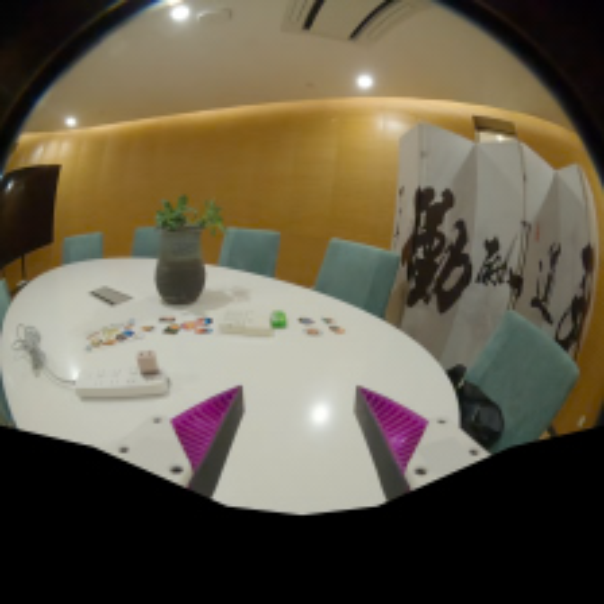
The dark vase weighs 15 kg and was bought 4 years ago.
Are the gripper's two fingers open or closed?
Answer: Open
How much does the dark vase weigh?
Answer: The dark vase weighs 15 kg.
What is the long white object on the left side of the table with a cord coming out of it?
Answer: A power strip
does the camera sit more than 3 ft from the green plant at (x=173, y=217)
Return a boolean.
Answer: False
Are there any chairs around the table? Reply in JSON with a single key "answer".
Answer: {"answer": "yes"}
